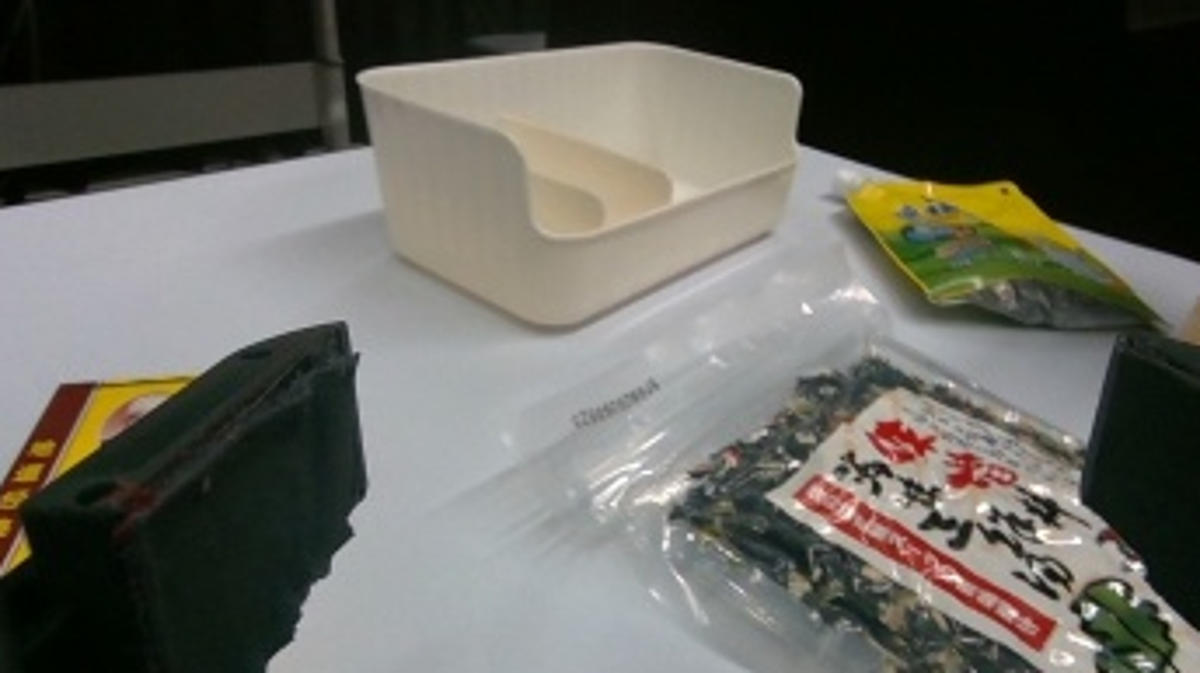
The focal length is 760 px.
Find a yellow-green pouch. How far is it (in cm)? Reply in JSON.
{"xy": [985, 245], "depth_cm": 42.4}
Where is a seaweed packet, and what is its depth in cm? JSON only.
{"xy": [940, 556], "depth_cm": 21.9}
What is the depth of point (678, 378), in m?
0.326
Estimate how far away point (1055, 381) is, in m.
0.357
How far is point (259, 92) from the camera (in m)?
1.739
